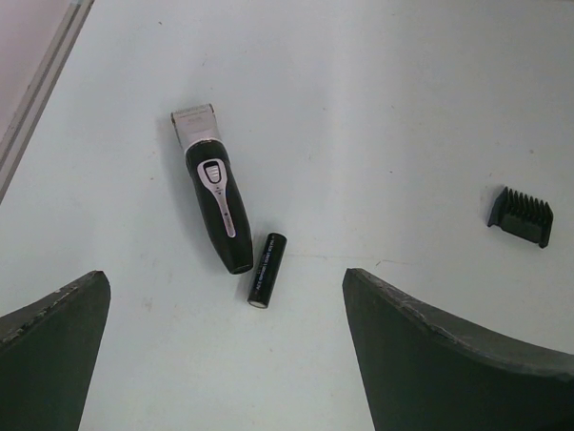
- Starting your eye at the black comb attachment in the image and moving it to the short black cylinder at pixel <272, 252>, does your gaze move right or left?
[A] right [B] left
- B
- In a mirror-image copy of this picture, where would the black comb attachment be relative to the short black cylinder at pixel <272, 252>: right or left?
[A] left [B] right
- A
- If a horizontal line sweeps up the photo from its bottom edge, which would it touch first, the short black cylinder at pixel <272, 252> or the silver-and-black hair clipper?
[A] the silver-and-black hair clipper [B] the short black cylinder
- B
